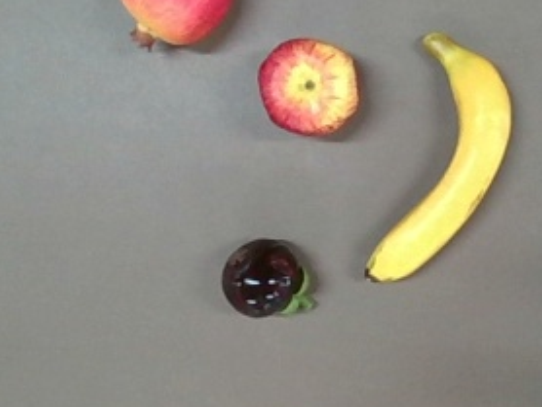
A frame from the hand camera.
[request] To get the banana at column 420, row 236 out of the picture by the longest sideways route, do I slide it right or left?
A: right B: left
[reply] B
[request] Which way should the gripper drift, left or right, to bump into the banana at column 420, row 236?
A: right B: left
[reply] A
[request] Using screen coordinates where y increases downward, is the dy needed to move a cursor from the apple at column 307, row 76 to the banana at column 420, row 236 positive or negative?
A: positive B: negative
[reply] A
